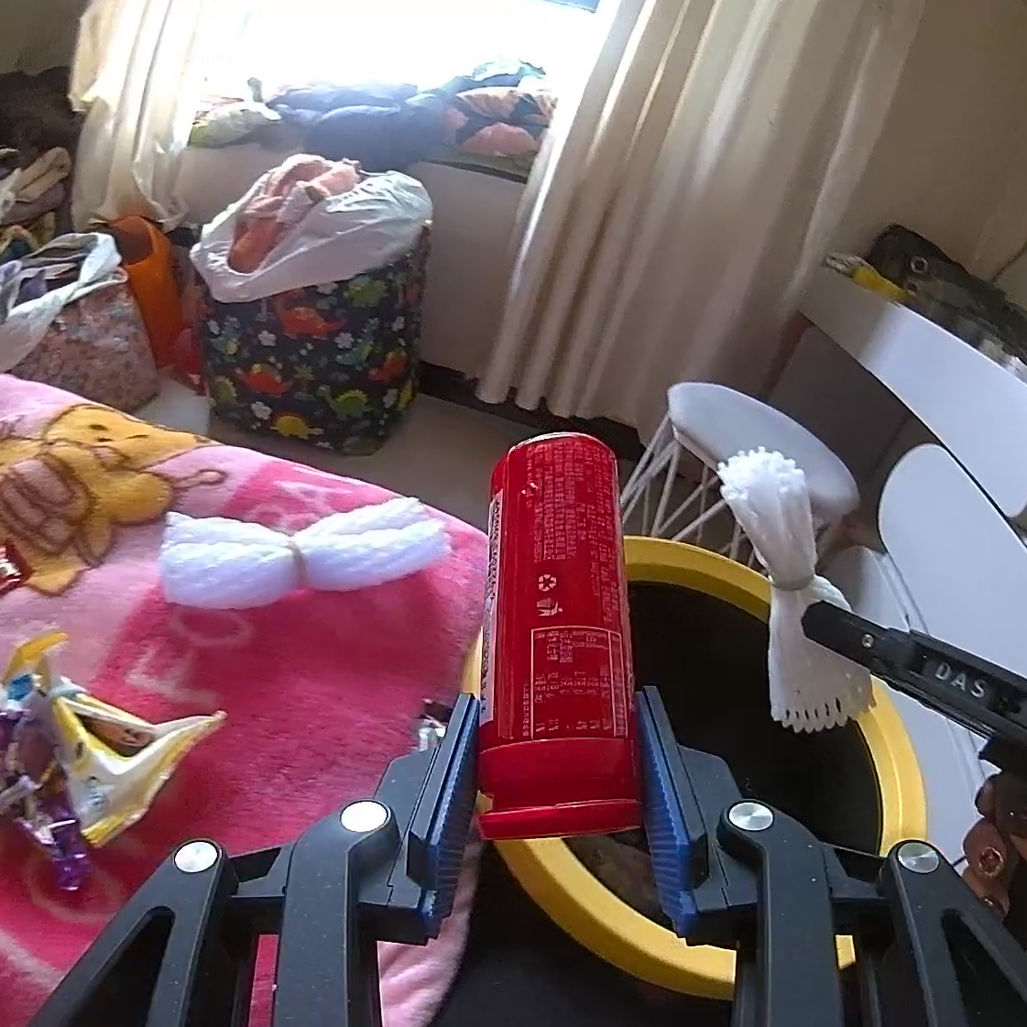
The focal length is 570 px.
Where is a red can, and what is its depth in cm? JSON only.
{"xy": [558, 733], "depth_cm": 9.6}
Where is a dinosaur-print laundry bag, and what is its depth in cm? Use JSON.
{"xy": [319, 365], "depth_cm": 101.0}
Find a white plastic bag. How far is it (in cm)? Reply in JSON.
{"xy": [369, 224], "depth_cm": 85.9}
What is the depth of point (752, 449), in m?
0.776
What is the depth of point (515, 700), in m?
0.101
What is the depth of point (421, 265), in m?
1.070
